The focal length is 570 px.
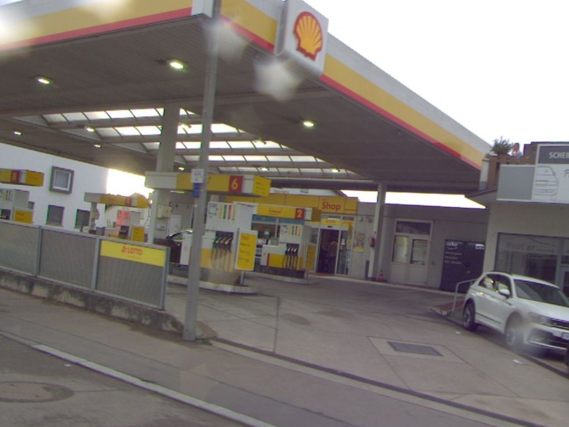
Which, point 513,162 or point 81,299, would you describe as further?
point 513,162

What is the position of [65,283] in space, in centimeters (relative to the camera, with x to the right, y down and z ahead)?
(-405, 133, 1177)

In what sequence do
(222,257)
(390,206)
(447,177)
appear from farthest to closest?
(390,206), (447,177), (222,257)

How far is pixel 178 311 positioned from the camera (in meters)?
11.1

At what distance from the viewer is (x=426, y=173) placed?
73.4 feet

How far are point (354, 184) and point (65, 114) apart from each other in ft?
42.1

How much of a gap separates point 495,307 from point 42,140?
2373 cm

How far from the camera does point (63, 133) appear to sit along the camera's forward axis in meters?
26.7

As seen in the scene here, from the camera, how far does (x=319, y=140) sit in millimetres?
19867

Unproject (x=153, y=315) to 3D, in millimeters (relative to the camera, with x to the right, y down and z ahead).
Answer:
(-2096, 1628, 9856)

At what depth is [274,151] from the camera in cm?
2427

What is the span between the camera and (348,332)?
1134 centimetres

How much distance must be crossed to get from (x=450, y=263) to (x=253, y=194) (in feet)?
38.6

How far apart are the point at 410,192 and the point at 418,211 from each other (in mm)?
2192

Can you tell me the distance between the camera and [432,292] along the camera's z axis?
2310cm

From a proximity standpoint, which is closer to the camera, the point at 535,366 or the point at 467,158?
the point at 535,366

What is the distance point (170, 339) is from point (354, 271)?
18.9 m

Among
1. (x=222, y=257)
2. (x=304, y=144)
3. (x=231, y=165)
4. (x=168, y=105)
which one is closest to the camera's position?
(x=222, y=257)

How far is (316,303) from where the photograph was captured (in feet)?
50.5

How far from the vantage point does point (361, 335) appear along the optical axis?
11.2m

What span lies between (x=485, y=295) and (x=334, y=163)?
11166 mm

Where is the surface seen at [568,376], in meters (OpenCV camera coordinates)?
(5.02, 2.76, 9.29)

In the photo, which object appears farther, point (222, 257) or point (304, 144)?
point (304, 144)
